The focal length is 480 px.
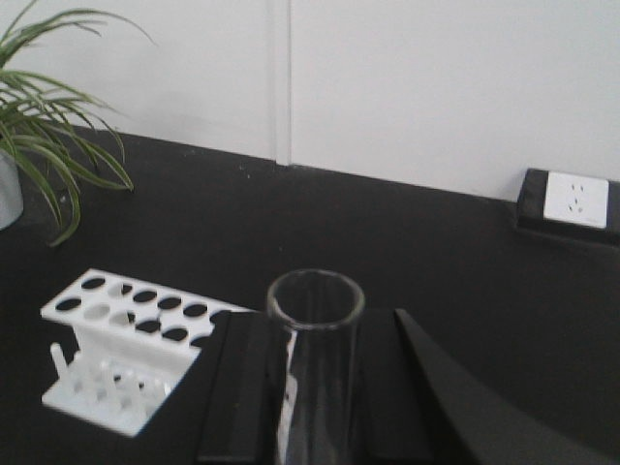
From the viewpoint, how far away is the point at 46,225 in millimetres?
743

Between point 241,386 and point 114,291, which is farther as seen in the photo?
point 114,291

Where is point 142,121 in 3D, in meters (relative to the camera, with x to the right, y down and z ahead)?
(-0.355, -0.203, 1.028)

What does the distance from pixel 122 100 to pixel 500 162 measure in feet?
2.49

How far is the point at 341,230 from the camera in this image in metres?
0.75

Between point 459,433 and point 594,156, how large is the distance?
0.82 m

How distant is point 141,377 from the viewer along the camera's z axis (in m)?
0.47

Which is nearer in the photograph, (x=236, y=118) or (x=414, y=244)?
(x=414, y=244)

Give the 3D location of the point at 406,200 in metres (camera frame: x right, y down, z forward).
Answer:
(0.169, -0.029, 0.836)

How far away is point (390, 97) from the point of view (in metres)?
0.82

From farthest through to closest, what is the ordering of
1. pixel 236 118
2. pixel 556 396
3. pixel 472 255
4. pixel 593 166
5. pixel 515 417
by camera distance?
pixel 236 118
pixel 593 166
pixel 472 255
pixel 556 396
pixel 515 417

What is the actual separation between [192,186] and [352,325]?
807mm

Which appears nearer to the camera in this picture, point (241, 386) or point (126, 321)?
point (241, 386)

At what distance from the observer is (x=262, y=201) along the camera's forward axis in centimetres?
82.5

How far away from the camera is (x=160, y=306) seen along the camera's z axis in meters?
0.47

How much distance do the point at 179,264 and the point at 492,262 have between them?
44.3 centimetres

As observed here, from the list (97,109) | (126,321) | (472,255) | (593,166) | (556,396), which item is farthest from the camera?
(97,109)

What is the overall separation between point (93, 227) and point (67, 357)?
270 mm

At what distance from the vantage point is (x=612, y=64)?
0.69 m

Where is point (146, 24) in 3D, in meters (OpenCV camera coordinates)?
(-0.305, -0.360, 0.907)

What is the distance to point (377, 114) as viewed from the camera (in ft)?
2.77

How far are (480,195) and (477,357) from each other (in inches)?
15.31

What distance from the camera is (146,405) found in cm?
46.0
